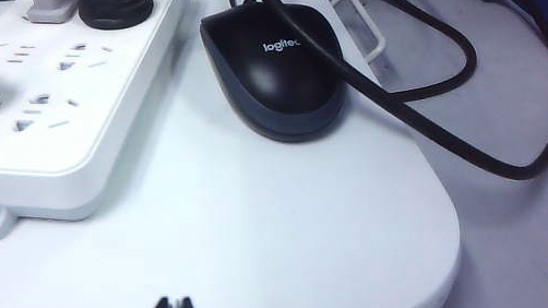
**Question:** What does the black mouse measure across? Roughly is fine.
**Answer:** approximately 4 cm

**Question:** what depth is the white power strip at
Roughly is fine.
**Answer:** approximately 19 cm

